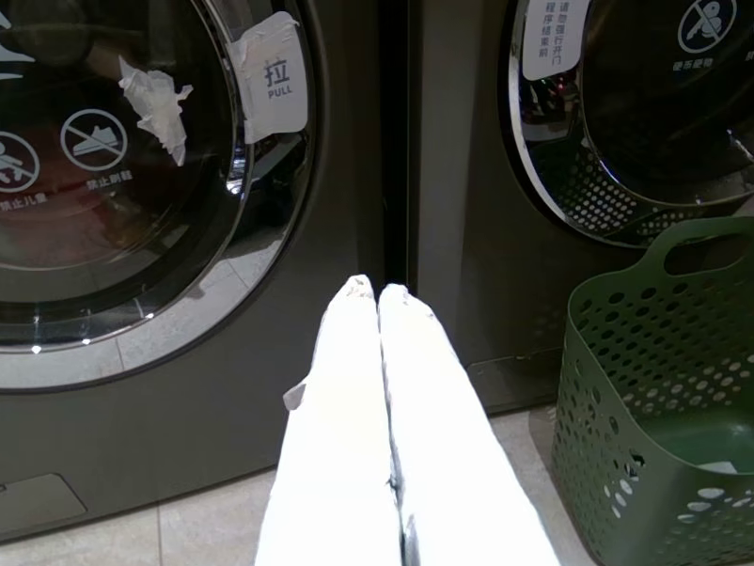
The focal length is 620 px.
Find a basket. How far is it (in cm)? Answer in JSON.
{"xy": [733, 405], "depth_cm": 87.8}
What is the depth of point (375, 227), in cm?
67.9
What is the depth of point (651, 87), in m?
0.58
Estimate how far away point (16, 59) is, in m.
0.45
